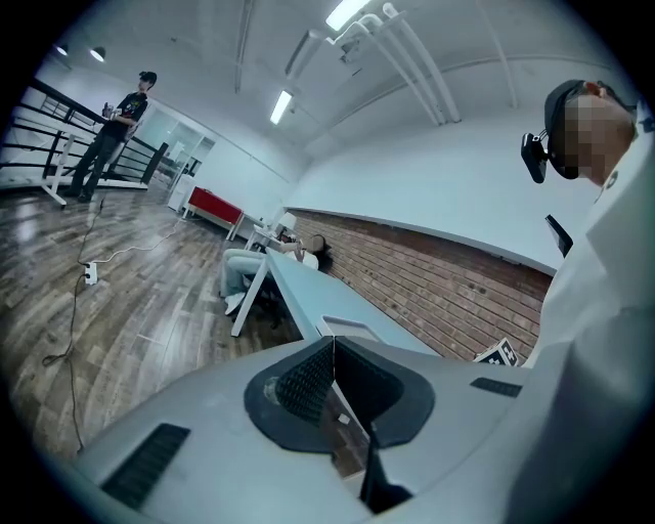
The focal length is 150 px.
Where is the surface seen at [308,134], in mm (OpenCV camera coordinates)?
(-502, -3030, 3048)

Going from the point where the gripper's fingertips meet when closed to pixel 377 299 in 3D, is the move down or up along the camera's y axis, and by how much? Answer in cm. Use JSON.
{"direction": "down", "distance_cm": 24.7}

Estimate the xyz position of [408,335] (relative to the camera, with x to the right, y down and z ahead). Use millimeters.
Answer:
(476, 443, 821)

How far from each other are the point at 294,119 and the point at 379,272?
3.795 metres

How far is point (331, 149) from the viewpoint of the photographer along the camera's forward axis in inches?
127.00

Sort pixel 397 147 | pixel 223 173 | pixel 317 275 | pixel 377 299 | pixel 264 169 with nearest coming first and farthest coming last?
pixel 317 275, pixel 377 299, pixel 397 147, pixel 223 173, pixel 264 169

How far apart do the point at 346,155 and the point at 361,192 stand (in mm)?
1416

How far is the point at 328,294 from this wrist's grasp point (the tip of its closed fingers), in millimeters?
660

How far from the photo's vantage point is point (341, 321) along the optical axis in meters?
0.443

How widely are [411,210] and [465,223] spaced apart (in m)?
0.424

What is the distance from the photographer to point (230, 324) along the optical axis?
3.759 feet

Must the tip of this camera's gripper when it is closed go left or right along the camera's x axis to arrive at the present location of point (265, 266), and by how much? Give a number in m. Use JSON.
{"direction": "left", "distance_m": 0.455}

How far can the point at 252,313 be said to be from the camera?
4.854ft

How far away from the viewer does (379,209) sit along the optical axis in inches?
53.96

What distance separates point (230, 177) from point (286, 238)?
116.15 inches

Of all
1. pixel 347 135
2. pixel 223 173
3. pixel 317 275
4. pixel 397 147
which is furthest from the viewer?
pixel 223 173

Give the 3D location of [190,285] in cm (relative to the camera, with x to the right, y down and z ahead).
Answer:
(-136.7, 22.9, 121.4)

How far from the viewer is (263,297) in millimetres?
1628

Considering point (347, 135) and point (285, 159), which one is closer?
point (347, 135)

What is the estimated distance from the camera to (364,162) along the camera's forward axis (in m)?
1.913

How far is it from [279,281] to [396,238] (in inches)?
41.13

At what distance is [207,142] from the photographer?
2.692 metres

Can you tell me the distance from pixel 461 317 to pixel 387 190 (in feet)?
4.077

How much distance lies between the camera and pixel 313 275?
1.002 metres

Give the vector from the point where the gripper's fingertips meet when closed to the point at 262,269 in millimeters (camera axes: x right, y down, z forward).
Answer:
(-479, 2, 921)

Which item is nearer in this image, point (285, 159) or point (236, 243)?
point (236, 243)

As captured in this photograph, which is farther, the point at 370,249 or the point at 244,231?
the point at 244,231
